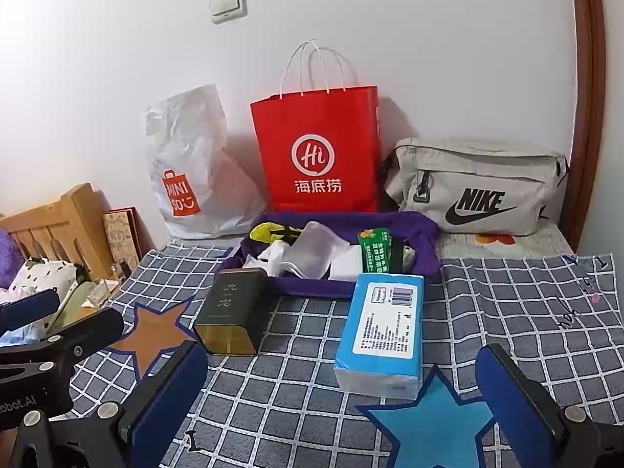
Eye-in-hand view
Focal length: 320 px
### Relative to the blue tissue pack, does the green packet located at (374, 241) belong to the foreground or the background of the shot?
the background

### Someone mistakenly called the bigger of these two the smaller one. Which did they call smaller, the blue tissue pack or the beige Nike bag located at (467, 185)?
the beige Nike bag

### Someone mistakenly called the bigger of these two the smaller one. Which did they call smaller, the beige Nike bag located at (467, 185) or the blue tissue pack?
the beige Nike bag

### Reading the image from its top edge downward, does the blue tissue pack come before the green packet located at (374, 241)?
no

